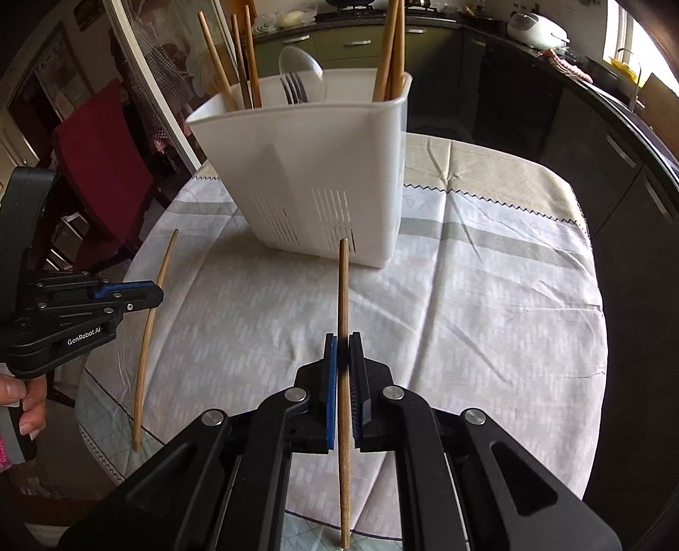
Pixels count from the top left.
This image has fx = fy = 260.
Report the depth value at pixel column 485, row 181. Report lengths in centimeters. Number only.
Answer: 27.6
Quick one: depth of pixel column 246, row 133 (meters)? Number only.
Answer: 0.131
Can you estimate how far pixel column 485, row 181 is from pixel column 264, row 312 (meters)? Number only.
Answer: 0.294
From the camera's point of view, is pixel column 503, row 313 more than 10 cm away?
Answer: yep
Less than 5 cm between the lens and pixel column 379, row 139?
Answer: nope
